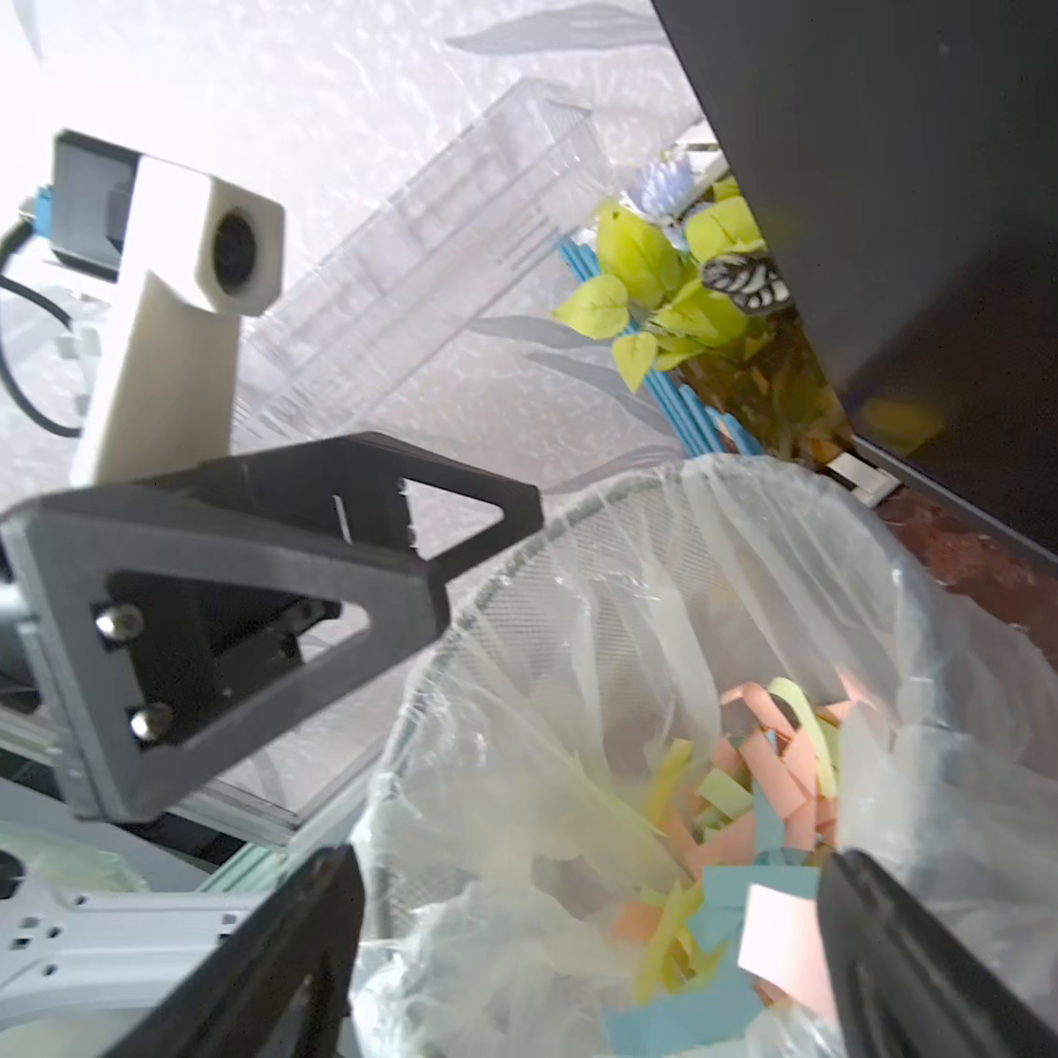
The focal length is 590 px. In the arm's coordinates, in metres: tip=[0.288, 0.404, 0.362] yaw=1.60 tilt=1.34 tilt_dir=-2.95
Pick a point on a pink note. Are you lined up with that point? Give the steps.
Pink note: pixel (765, 765)
Going straight down, the gripper lands at: (778, 985)
Offset right in the image ≈ -0.050 m
Offset up in the image ≈ 0.148 m
Image right, in the arm's axes = (cos(yaw), sin(yaw)) = (cos(1.60), sin(1.60)) = (-0.029, 1.000)
Image up, in the arm's axes = (-sin(yaw), cos(yaw)) = (-1.000, -0.029)
Move = offset right × image right + offset up × image up = -0.050 × (-0.029, 1.000) + 0.148 × (-1.000, -0.029) = (-0.147, -0.054) m
New position = tip + move = (0.288, 0.404) + (-0.147, -0.054) = (0.141, 0.350) m
Distance to move = √((-0.147)² + (-0.054)²) = 0.157 m
Lined up (within 0.02 m)? 0.157 ≥ 0.02, so no
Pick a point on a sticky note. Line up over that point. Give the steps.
Sticky note: pixel (718, 787)
Going straight down, the gripper lands at: (778, 985)
Offset right in the image ≈ -0.080 m
Offset up in the image ≈ 0.139 m
Image right, in the arm's axes = (cos(yaw), sin(yaw)) = (cos(1.60), sin(1.60)) = (-0.029, 1.000)
Image up, in the arm's axes = (-sin(yaw), cos(yaw)) = (-1.000, -0.029)
Move = offset right × image right + offset up × image up = -0.080 × (-0.029, 1.000) + 0.139 × (-1.000, -0.029) = (-0.137, -0.084) m
New position = tip + move = (0.288, 0.404) + (-0.137, -0.084) = (0.151, 0.320) m
Distance to move = √((-0.137)² + (-0.084)²) = 0.161 m
Lined up to begin with (within 0.02 m)? 0.161 ≥ 0.02, so no
